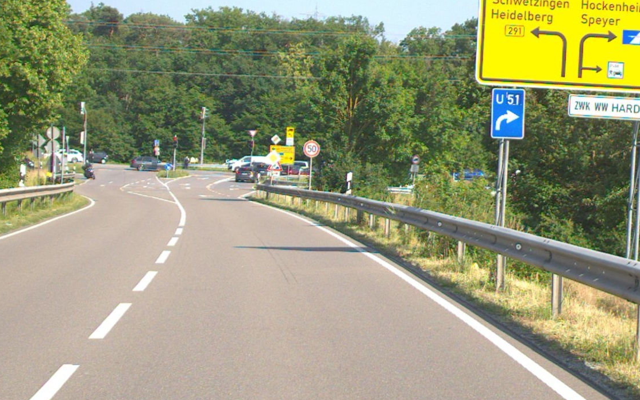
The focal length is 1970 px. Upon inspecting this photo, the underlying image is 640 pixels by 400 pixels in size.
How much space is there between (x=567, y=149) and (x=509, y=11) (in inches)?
419

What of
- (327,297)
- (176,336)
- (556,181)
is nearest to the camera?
(176,336)

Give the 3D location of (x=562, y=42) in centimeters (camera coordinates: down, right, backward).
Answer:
(-239, 371, -3003)

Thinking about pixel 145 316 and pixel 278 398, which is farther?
pixel 145 316

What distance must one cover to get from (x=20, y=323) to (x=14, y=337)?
1.44 m

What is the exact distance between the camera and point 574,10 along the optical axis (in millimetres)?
30015

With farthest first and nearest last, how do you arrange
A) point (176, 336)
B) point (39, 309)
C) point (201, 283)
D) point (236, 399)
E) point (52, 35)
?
point (52, 35), point (201, 283), point (39, 309), point (176, 336), point (236, 399)

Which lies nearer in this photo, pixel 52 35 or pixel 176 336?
pixel 176 336

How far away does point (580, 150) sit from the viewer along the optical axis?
40942 mm

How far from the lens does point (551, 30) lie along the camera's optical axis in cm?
2999

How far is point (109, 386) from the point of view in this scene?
512 inches

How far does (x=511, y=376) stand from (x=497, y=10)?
55.6 ft

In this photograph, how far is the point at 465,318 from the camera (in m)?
18.5

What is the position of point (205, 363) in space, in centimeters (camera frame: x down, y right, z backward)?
(119, -84, -1445)

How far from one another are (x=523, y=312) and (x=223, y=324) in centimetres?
295

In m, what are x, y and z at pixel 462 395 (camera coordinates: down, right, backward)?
(1.25, 0.91, -12.64)

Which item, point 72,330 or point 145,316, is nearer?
point 72,330

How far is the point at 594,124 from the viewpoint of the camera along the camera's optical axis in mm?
38392

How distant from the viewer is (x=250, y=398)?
12381 mm

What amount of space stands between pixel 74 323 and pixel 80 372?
13.6 feet

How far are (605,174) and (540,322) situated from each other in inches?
829

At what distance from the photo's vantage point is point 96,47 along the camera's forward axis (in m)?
73.2

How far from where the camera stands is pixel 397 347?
15.6 metres
